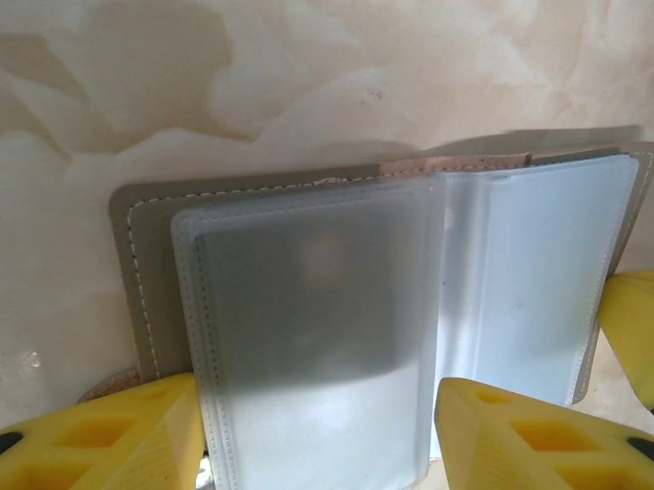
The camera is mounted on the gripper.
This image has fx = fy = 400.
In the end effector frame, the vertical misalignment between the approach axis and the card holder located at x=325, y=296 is 0.020m up.
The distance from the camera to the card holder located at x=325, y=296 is 0.094m.
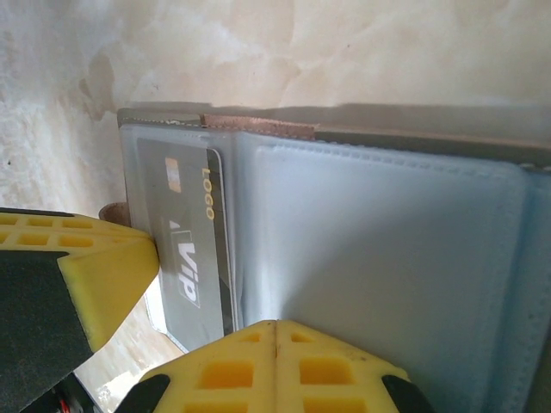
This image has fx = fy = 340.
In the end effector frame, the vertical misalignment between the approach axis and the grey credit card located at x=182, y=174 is 0.036m up.
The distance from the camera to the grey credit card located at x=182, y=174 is 0.108m.
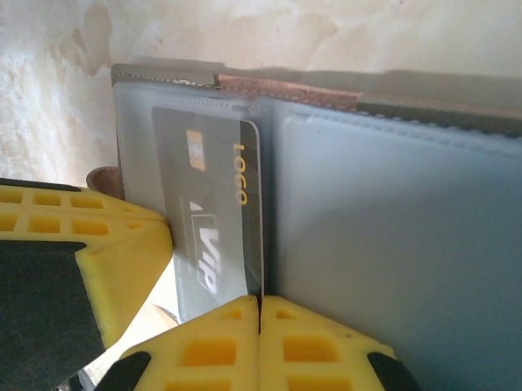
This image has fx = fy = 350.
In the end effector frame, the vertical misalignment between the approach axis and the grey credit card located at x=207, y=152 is 0.039m up.
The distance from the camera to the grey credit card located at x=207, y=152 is 0.094m.
